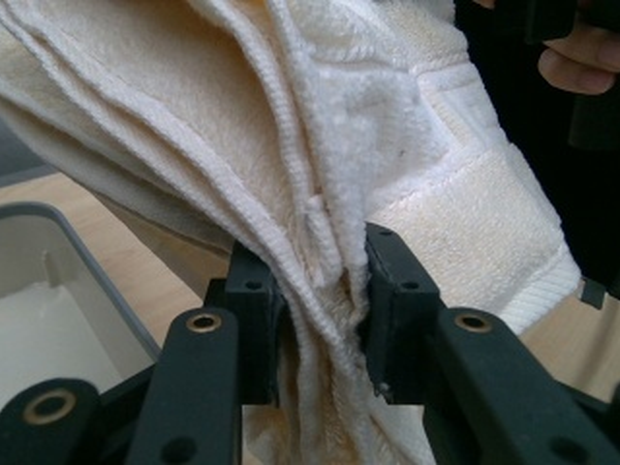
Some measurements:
For this photo, is the point at (405, 86) or the point at (206, 177) closer to the camera?
point at (206, 177)

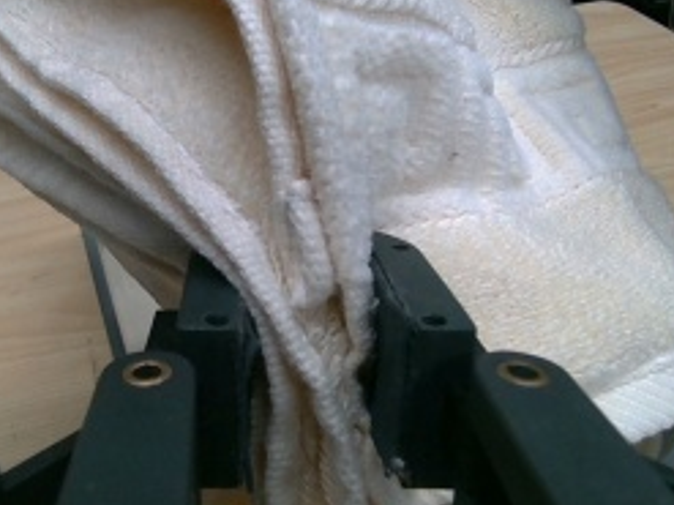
For this photo, is the point at (508, 386) or the point at (394, 170) closer to the camera?
point at (508, 386)

